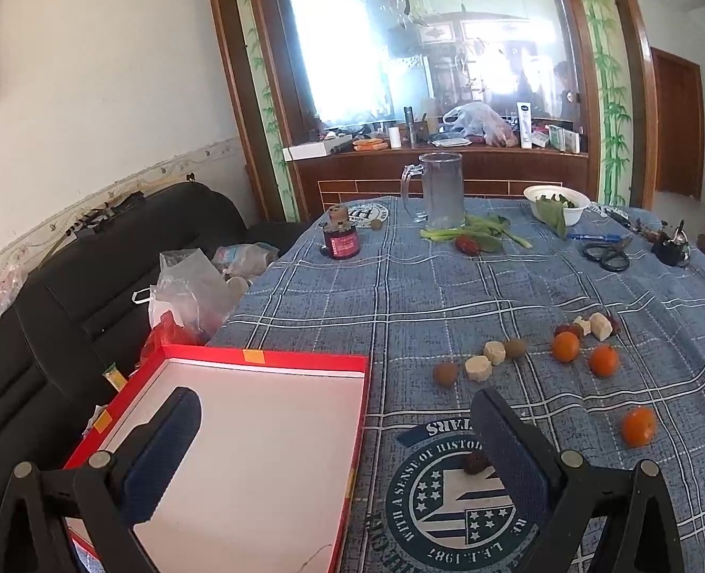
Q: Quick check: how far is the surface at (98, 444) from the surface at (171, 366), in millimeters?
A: around 145 mm
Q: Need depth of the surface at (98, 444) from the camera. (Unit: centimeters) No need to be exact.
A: around 23 cm
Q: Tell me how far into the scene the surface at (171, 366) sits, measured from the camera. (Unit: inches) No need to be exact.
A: around 14 in
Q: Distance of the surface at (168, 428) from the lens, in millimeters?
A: around 77 mm
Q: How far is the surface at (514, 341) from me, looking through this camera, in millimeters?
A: around 308 mm
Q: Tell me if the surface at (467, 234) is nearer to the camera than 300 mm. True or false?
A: false
